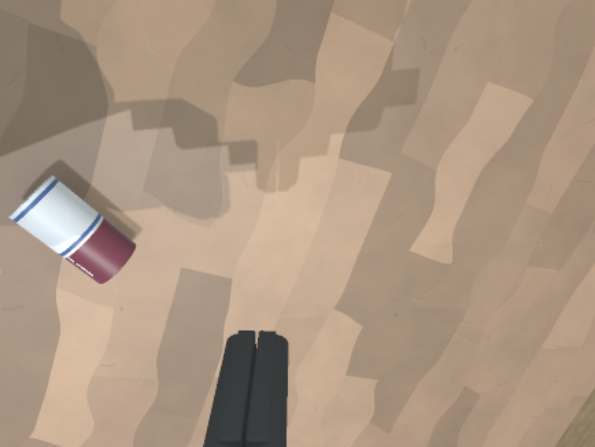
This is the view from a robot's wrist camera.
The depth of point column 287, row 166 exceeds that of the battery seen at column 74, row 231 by 4 cm.
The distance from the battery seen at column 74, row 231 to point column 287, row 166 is 11 cm.
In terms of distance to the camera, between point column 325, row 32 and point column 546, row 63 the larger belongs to point column 546, row 63.
